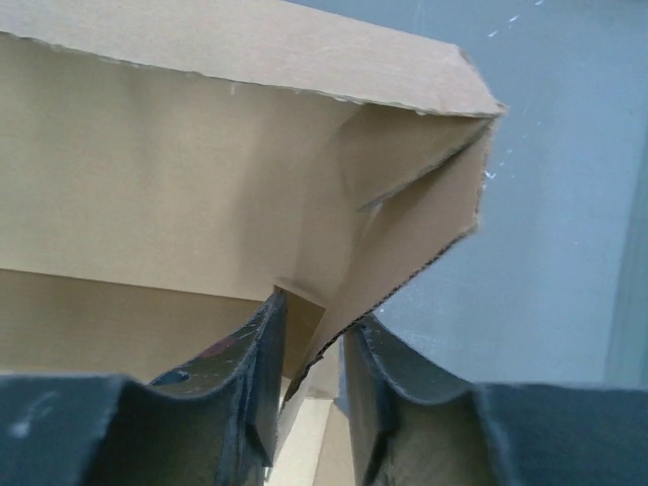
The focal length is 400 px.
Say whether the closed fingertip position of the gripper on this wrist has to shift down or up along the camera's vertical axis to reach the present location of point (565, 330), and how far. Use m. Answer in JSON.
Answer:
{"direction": "down", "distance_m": 0.048}

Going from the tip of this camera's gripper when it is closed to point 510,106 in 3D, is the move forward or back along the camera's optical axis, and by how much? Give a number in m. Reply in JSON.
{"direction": "forward", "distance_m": 0.155}

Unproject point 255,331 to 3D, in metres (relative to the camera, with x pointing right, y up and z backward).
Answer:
(-0.018, -0.022, -0.103)

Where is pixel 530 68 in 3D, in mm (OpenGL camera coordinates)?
(161, 139, -307)

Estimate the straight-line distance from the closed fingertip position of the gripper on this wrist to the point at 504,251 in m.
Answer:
0.212

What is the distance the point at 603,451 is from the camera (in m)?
0.030

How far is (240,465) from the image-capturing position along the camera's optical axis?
0.201ft

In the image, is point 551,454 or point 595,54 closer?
point 551,454

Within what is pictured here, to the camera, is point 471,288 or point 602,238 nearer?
point 471,288

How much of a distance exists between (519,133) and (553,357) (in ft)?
0.591

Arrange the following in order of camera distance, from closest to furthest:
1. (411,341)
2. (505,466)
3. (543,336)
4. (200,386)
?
(505,466) < (200,386) < (411,341) < (543,336)

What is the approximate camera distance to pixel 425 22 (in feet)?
0.952

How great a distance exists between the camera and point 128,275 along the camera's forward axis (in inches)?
9.73

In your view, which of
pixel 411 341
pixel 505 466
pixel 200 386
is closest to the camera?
pixel 505 466

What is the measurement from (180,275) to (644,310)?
37.2cm

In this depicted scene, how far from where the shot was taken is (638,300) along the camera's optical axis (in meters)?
0.330

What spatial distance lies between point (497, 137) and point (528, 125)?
1.15 inches

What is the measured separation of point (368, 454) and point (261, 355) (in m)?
0.030

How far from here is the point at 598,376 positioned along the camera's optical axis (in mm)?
323

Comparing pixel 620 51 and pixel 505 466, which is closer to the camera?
pixel 505 466

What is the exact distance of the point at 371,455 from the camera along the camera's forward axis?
2.82 inches

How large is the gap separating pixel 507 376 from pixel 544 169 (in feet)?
0.540

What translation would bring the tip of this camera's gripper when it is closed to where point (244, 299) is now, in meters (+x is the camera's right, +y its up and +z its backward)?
(-0.049, -0.015, -0.113)

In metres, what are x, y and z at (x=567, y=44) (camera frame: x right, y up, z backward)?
(0.195, 0.162, -0.313)

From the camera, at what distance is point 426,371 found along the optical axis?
3.12 inches

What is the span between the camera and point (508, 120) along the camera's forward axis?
0.304m

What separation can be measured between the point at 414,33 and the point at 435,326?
0.216 meters
